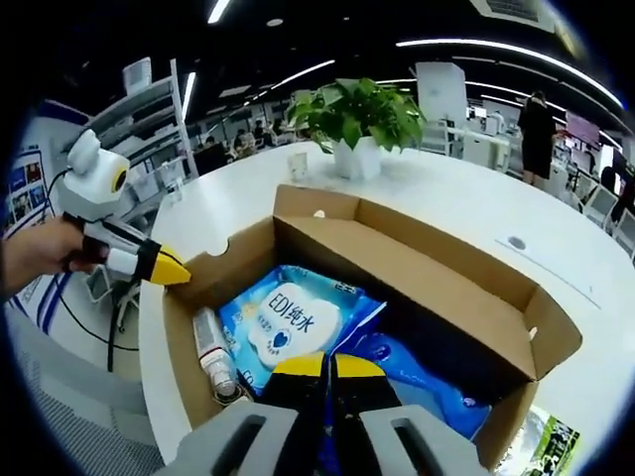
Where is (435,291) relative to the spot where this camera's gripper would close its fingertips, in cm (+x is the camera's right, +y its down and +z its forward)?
(7.4, -2.7, 2.0)

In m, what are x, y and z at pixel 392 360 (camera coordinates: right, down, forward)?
(0.043, 0.069, 0.119)

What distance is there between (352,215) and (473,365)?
0.282 metres

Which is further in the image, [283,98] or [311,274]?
[283,98]

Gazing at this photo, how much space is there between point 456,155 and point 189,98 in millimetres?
6151

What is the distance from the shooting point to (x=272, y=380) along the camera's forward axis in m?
0.075

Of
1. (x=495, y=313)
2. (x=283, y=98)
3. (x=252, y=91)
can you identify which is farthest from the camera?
(x=283, y=98)

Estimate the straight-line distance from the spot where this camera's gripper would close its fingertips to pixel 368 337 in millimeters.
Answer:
23

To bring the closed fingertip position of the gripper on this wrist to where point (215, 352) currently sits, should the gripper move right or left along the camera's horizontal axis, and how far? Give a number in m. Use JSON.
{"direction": "left", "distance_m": 0.107}

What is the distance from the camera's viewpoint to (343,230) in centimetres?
25.2

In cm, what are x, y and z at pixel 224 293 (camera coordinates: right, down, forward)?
(-12.3, 4.7, 23.1)

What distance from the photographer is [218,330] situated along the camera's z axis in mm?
180

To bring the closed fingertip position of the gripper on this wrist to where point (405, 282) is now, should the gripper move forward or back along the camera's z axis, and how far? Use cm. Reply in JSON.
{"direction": "forward", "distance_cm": 2.0}

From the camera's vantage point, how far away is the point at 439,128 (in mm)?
2332

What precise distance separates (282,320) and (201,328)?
0.275ft

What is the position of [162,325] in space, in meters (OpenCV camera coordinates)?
(-0.250, 0.108, 0.234)

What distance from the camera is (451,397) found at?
9.3 cm

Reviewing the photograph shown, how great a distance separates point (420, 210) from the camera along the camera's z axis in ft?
1.292

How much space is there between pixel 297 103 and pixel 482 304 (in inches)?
23.76

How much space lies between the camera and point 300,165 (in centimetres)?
61.5

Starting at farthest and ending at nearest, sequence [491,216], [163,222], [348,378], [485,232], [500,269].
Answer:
[163,222] > [491,216] > [485,232] > [500,269] > [348,378]

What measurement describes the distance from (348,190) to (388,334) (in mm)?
432

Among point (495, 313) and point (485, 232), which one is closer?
point (495, 313)

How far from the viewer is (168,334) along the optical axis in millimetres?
121

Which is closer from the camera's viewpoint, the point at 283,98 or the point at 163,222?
the point at 163,222

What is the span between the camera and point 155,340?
0.212 metres

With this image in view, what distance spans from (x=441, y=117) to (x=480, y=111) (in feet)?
4.397
